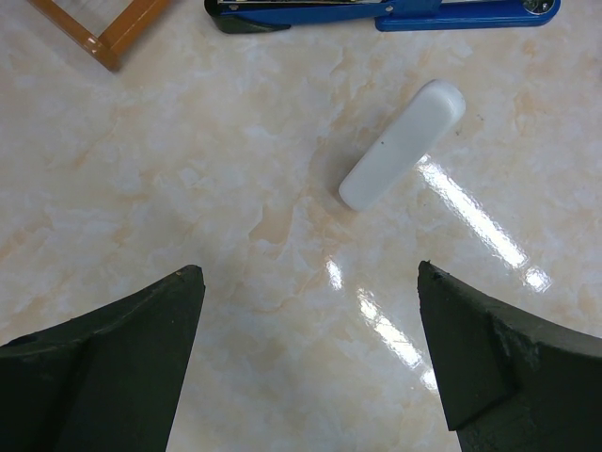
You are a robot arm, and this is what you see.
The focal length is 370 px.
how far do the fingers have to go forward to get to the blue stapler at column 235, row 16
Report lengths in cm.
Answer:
About 22.9 cm.
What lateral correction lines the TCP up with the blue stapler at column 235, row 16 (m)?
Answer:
0.058 m to the left to line up with the blue stapler at column 235, row 16.
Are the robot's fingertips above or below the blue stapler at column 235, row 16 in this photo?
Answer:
In the photo, the robot's fingertips are below the blue stapler at column 235, row 16.
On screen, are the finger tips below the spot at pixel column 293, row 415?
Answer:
No.
